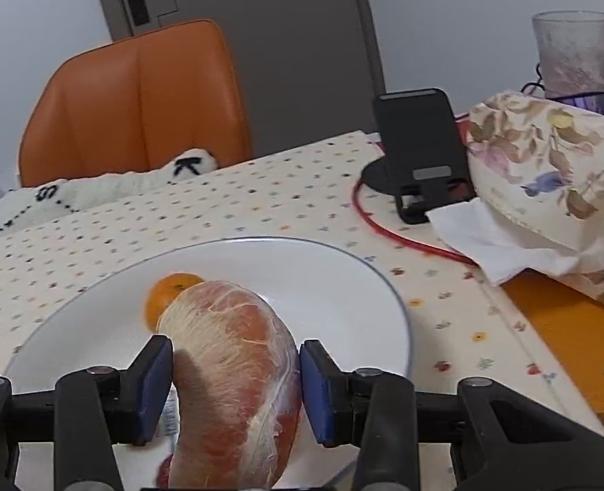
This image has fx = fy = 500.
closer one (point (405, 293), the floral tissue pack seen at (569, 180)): the floral tissue pack seen at (569, 180)
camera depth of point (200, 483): 10.9 centimetres
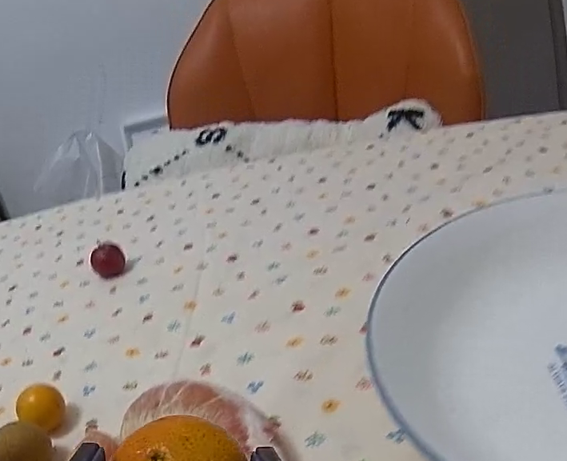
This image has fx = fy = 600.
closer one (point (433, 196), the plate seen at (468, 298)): the plate seen at (468, 298)
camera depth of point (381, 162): 47.7 centimetres
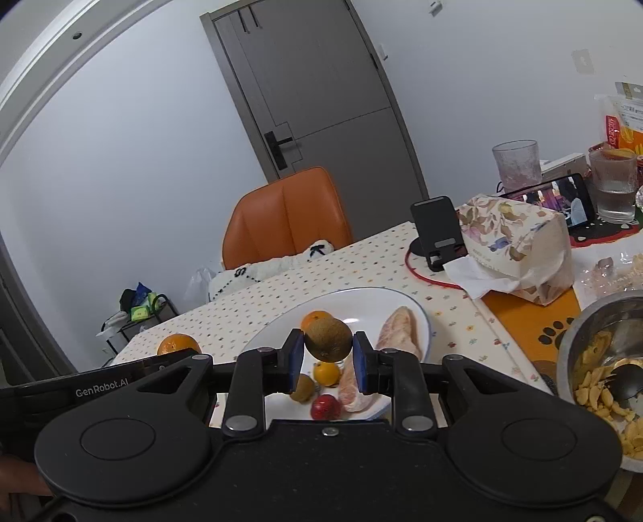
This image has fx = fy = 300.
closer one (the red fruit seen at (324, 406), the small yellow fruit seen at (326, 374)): the red fruit
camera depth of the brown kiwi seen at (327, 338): 13.5 centimetres
